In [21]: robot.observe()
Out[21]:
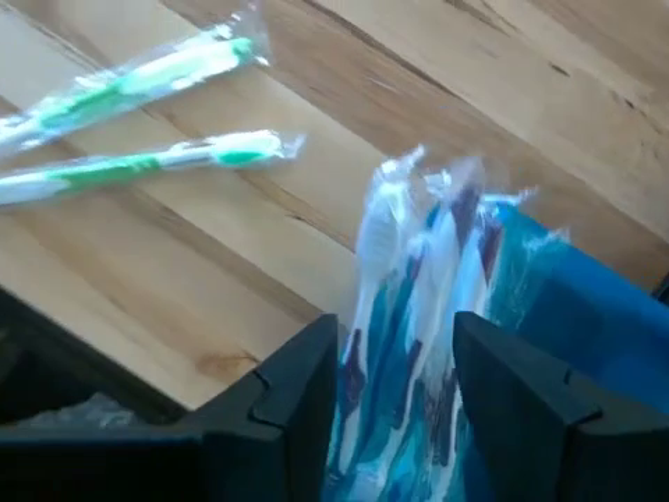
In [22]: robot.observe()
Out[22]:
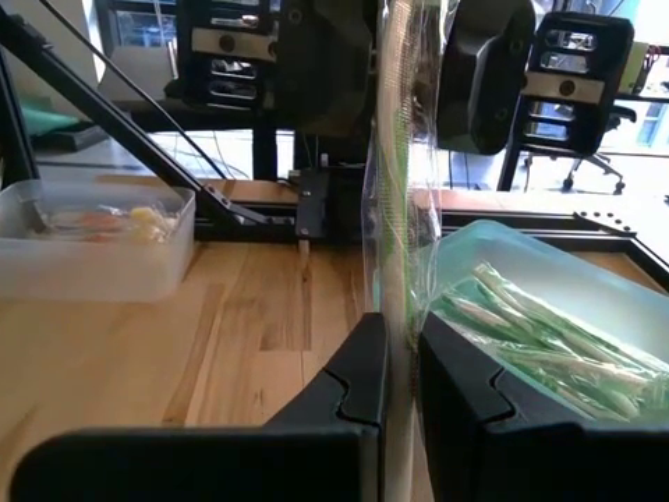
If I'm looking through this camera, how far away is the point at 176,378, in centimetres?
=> Roughly 35.6 centimeters.
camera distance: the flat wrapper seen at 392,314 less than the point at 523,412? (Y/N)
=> N.
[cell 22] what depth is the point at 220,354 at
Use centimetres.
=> Approximately 38.1 centimeters.
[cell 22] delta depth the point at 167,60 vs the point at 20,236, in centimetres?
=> 57.9 centimeters behind.
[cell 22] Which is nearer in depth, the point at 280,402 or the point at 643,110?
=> Closer: the point at 280,402
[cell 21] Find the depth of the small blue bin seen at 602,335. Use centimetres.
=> It's 16.5 centimeters away.
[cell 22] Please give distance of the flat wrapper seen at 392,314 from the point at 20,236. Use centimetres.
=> Just about 50.7 centimeters.
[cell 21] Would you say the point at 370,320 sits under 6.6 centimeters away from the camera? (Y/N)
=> N.
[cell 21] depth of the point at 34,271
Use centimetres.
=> About 26.6 centimeters from the camera.
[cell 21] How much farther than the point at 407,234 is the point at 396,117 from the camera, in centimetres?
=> It's 7.9 centimeters deeper.
